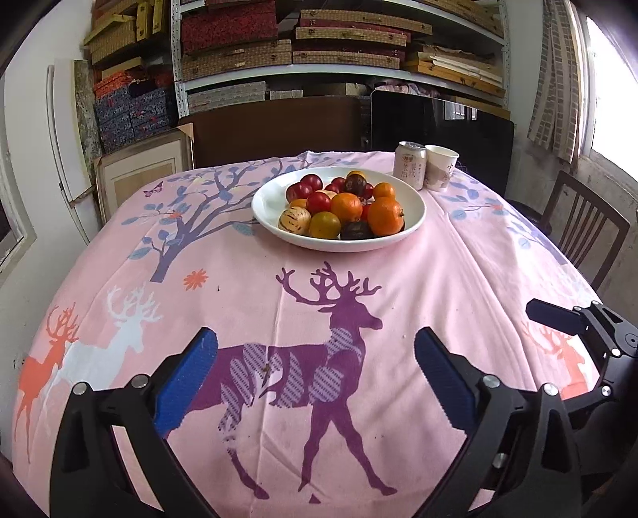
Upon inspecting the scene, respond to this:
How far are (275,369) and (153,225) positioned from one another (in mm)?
349

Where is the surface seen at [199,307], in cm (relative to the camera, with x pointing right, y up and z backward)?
(-12.1, -4.7, -23.3)

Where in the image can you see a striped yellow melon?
(294, 218)

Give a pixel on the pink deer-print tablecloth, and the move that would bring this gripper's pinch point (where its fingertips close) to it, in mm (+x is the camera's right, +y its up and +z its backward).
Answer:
(439, 271), offset (149, 24, -137)

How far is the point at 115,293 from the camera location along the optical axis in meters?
0.241

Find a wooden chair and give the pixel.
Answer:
(586, 231)

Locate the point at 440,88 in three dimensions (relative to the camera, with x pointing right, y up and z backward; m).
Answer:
(0.724, 1.010, -1.015)

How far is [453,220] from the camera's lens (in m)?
0.355

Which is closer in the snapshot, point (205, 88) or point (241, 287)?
point (241, 287)

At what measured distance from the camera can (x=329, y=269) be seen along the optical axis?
10.86 inches

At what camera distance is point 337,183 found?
1.291ft

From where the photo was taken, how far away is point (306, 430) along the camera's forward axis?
0.146 meters

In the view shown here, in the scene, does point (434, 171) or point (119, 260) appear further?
point (434, 171)

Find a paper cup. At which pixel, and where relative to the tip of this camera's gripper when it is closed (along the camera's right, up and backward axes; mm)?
[441,167], offset (243, 218, -274)

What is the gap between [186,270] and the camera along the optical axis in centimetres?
27.6

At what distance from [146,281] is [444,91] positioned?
159.8cm

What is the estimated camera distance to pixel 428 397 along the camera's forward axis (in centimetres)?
15.9

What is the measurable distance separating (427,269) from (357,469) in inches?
8.85

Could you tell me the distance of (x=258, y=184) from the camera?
0.474 m

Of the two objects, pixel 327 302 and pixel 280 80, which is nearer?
pixel 327 302

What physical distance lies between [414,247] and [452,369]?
0.811 feet

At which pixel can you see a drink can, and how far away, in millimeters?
[410, 164], 407 millimeters

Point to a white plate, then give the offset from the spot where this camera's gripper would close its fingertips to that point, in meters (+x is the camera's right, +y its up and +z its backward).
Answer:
(271, 199), offset (-0.069, 0.135, -0.249)
